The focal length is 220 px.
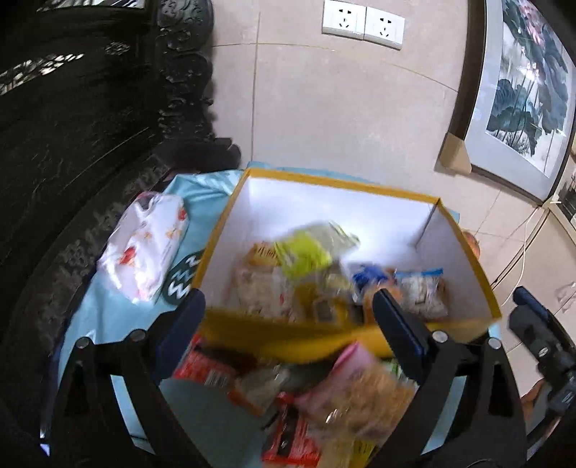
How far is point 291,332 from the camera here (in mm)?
151

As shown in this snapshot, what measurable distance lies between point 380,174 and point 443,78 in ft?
1.01

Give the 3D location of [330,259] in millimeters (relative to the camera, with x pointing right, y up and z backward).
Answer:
(59, -41, -293)

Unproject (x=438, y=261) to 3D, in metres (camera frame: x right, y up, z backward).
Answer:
(0.246, -0.053, -0.297)

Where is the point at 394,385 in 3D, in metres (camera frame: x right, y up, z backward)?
(0.089, -0.129, -0.133)

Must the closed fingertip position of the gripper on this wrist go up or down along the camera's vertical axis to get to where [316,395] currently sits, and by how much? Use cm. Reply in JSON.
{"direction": "down", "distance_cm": 10.7}

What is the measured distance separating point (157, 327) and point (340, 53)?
50.4 centimetres

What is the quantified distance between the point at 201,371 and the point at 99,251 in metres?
0.23

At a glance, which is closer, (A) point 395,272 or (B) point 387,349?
(B) point 387,349

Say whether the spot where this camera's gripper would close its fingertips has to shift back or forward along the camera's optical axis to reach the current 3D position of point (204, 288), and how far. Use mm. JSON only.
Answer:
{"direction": "forward", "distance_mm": 46}

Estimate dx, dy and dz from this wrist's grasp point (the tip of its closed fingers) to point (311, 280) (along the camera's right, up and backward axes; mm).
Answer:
(30, -28, -134)

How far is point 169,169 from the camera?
16.67 inches

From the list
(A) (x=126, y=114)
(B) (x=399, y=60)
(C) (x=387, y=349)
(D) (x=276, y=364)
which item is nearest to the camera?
(C) (x=387, y=349)

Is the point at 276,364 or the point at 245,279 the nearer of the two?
the point at 276,364

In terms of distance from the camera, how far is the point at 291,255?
0.973ft

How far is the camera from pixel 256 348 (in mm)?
188

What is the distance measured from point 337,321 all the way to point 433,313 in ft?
0.41

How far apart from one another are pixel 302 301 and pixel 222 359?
113 millimetres

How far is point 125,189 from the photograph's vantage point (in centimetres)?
31.5

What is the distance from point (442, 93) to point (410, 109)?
0.10m

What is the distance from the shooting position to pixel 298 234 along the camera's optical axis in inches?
13.04

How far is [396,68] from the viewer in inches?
13.20

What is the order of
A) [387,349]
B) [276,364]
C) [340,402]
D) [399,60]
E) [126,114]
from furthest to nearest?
1. [399,60]
2. [126,114]
3. [276,364]
4. [387,349]
5. [340,402]

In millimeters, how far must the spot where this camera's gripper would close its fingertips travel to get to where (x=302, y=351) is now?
93

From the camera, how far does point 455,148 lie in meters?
0.39

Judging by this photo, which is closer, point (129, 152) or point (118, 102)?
point (118, 102)

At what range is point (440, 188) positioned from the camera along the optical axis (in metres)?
0.51
